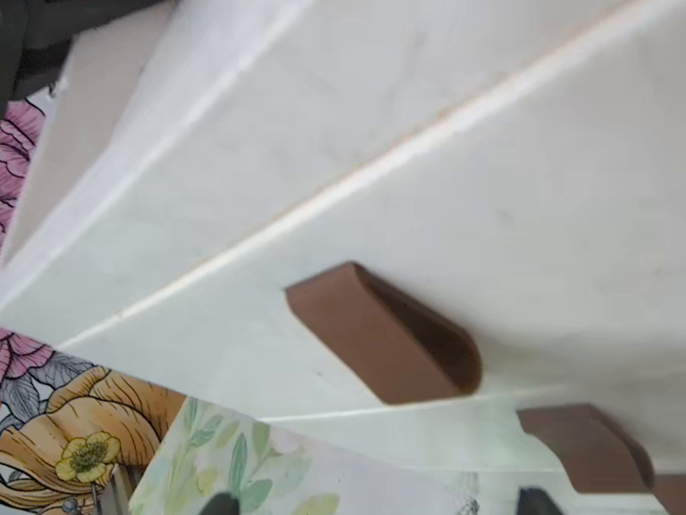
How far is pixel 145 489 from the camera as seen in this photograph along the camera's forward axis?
1.836ft

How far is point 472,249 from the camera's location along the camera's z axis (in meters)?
0.087

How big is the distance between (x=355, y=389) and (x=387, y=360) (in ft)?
0.192

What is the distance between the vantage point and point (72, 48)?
0.687 feet

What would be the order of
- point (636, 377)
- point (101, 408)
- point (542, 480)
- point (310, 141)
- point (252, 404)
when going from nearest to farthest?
1. point (310, 141)
2. point (636, 377)
3. point (252, 404)
4. point (542, 480)
5. point (101, 408)

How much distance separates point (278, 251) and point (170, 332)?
64 mm

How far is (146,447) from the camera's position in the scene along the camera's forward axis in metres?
0.652

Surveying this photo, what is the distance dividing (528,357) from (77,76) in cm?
18.8

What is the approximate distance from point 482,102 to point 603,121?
1.4 cm

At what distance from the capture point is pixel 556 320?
0.101 meters

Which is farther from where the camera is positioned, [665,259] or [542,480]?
[542,480]

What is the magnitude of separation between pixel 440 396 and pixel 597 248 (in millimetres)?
48

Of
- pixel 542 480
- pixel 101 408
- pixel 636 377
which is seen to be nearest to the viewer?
pixel 636 377

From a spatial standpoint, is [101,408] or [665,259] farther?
[101,408]

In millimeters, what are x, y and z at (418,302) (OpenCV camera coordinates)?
(15, 8, 106)

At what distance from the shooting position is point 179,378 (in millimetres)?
187

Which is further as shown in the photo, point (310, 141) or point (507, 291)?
point (507, 291)

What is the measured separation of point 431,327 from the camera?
10.7 centimetres

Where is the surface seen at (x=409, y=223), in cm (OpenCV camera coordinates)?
(1.1, -0.5, 8.4)

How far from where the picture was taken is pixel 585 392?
5.07 inches

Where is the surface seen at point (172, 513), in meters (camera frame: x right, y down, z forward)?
(-0.151, 0.212, 0.504)

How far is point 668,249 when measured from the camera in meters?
0.075
